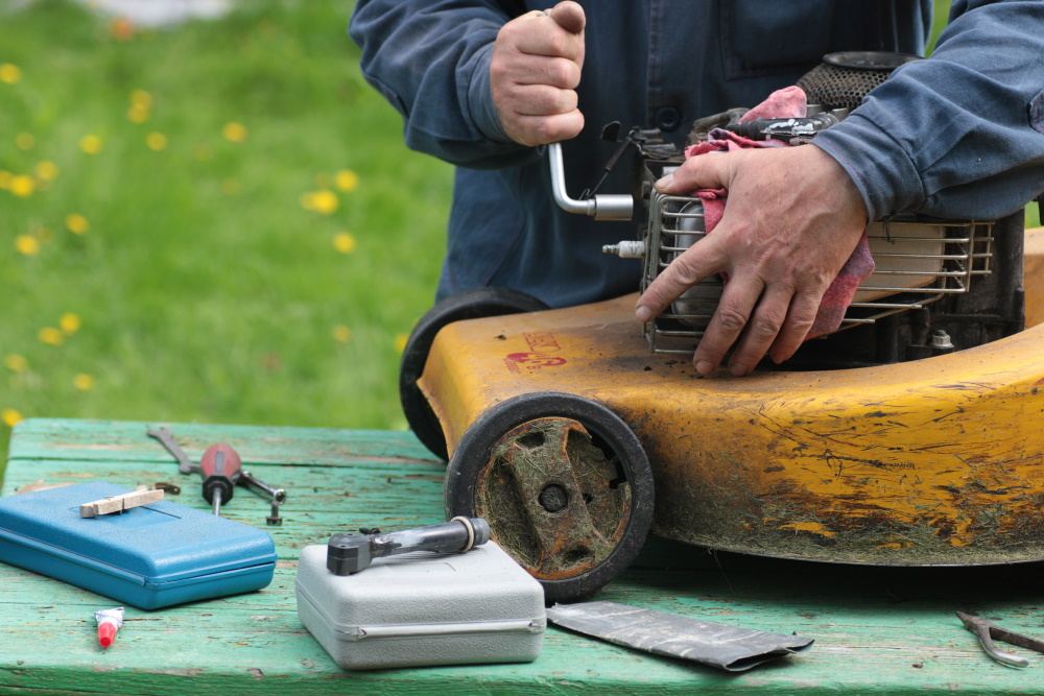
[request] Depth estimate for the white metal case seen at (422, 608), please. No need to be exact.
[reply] around 132cm
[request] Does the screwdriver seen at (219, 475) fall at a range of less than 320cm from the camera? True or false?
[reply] true
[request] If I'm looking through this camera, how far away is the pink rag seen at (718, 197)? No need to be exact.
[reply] around 148cm
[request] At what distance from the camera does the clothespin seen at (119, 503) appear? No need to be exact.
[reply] around 149cm
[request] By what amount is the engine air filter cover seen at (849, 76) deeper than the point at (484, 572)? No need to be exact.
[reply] around 23cm
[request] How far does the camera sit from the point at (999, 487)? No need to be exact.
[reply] around 145cm
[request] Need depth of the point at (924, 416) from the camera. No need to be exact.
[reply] around 143cm
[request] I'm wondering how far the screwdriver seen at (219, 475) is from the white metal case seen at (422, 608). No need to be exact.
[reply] around 45cm
